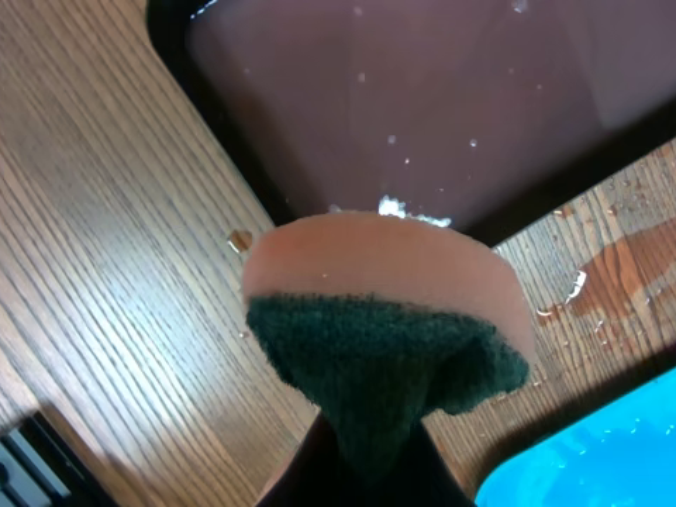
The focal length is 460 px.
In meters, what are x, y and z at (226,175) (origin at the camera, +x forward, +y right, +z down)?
(0.260, -0.062, -0.044)

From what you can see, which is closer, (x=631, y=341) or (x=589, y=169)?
(x=589, y=169)

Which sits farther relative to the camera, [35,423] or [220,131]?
[35,423]

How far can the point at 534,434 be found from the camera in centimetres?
29.4

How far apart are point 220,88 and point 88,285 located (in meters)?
0.138

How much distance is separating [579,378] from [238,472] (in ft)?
0.752

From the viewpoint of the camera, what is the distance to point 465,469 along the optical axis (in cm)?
29.9

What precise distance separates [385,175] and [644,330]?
193 millimetres

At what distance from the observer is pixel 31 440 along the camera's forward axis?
0.281 meters

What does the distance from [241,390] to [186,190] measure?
126mm

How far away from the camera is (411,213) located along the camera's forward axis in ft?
0.848

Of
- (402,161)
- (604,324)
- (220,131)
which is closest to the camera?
(220,131)

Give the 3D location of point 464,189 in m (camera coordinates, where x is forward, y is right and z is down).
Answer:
(0.255, 0.072, -0.036)

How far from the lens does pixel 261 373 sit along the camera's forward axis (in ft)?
0.937

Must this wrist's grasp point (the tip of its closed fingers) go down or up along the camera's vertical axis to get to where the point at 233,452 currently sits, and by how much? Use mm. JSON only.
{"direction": "down", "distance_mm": 94}

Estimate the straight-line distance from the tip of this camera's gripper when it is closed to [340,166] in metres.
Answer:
0.179

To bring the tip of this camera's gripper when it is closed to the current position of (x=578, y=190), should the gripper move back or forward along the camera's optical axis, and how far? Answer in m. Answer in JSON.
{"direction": "forward", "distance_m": 0.126}

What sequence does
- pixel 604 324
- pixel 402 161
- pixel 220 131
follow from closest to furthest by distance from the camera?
pixel 220 131, pixel 402 161, pixel 604 324

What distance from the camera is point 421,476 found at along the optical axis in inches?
2.38

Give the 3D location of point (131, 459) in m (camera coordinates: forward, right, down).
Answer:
(0.298, -0.131, 0.132)

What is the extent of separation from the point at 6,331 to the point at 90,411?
6.8cm

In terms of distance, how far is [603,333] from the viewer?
0.278m

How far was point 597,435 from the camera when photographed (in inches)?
11.36

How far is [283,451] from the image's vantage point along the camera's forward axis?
0.297m

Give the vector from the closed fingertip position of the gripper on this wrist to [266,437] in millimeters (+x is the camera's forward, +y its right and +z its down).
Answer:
(200, -50, 83)

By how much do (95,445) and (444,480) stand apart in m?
0.303

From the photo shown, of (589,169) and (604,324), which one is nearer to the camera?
(589,169)
